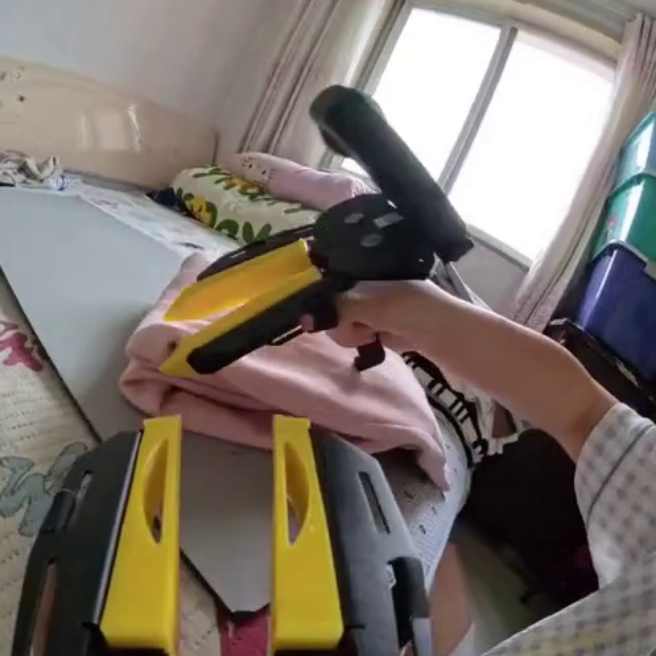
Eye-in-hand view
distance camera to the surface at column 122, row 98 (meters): 3.1
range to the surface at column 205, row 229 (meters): 2.8
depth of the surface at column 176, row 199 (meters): 3.2
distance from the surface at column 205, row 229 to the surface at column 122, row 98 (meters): 1.9
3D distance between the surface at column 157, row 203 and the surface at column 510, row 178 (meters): 3.3
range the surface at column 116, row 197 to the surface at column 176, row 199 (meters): 0.7
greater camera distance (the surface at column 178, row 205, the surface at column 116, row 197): surface at column 178, row 205
